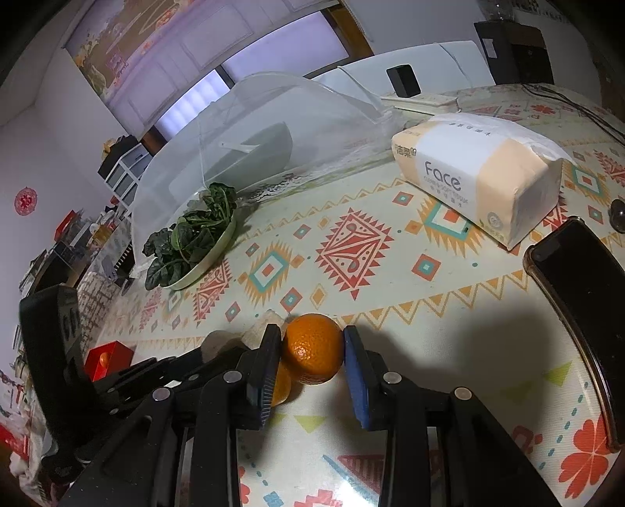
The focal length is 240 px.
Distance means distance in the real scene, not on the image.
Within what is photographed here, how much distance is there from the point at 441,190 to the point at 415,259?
0.062m

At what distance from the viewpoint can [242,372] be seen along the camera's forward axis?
0.082 meters

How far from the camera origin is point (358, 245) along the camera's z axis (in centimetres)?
20.1

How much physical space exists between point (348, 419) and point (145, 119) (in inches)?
69.08

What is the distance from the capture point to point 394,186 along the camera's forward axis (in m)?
0.229

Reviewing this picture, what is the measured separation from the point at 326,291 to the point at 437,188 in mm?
124

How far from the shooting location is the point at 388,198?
22.2 centimetres

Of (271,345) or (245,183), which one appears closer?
(271,345)

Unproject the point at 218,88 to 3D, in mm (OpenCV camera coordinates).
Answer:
(-539, -1084, 1060)

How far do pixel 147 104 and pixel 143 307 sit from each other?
4.636 ft

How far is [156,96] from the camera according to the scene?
0.932m

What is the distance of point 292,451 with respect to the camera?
11.6 cm

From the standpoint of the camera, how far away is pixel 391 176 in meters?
0.243

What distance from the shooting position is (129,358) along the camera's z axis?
279 mm

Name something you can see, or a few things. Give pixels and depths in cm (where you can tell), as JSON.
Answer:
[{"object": "patterned tablecloth", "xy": [351, 249], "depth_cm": 20.3}, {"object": "red box", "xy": [109, 357]}]

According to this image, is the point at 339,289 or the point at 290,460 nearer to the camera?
the point at 290,460

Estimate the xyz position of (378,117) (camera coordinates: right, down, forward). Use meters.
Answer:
(0.084, -0.183, 0.238)

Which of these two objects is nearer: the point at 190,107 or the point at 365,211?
the point at 365,211
